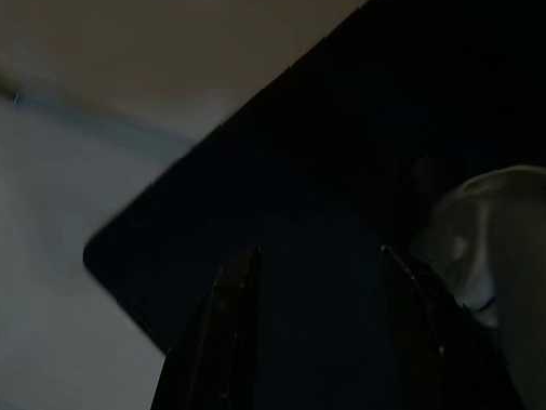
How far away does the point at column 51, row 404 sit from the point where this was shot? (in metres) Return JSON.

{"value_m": 0.839}

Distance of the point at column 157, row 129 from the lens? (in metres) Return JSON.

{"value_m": 0.667}

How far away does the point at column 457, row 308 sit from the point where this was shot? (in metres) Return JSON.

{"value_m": 0.079}

